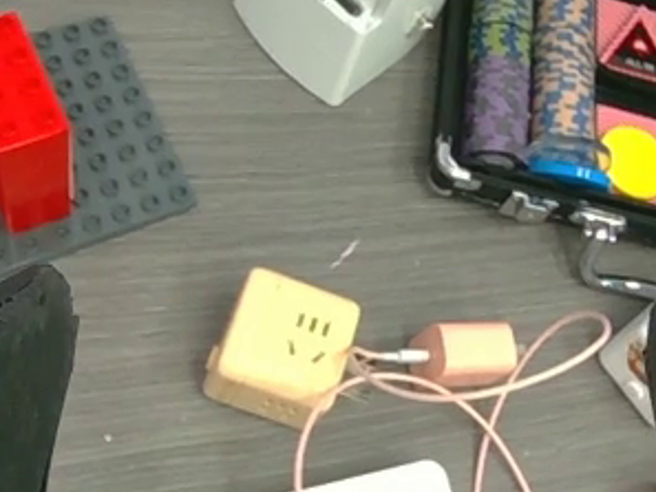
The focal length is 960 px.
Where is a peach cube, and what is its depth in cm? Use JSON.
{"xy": [283, 340], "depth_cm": 44.5}
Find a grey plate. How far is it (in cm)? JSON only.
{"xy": [131, 122], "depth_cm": 52.4}
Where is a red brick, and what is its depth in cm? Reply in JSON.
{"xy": [7, 118], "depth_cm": 40.1}
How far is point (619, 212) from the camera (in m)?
0.56
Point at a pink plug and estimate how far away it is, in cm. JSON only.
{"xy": [467, 351], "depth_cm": 48.4}
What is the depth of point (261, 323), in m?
0.45
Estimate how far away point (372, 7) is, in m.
0.53
